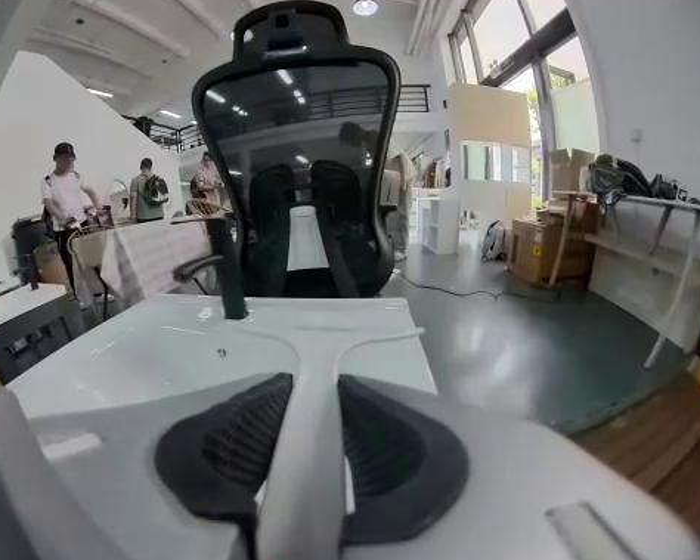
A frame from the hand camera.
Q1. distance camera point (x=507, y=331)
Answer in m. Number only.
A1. 1.138

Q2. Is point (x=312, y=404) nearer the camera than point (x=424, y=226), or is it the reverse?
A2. point (x=312, y=404)

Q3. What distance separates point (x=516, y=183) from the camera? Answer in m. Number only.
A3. 2.247

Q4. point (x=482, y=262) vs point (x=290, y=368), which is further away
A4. point (x=482, y=262)

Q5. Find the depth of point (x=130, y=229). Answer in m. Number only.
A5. 0.713

